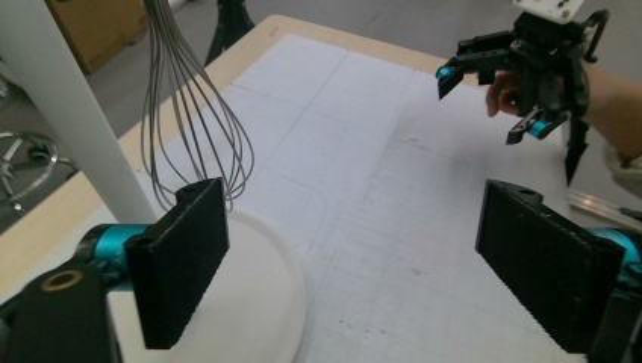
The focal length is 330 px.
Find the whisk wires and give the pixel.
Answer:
(199, 121)

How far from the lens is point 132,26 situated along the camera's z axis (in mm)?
1679

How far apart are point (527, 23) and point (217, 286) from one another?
0.40m

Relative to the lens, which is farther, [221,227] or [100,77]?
[100,77]

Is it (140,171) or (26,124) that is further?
(26,124)

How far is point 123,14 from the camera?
160.6 cm

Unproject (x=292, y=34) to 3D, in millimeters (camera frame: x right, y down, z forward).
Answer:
(-55, -287, 635)

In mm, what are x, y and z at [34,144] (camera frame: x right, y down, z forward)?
(-997, -130, 1131)

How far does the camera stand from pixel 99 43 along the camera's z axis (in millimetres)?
1522

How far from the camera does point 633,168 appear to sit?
397 millimetres

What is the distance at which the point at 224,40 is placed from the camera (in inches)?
53.93

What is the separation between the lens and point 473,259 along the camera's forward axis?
35.6 centimetres

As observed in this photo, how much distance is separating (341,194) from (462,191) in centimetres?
15.7

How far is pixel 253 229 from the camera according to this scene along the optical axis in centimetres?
34.4

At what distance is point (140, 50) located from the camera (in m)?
1.70

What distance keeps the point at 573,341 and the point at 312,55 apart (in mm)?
592

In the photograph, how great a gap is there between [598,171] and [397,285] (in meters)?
1.46

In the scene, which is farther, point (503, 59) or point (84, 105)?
point (503, 59)
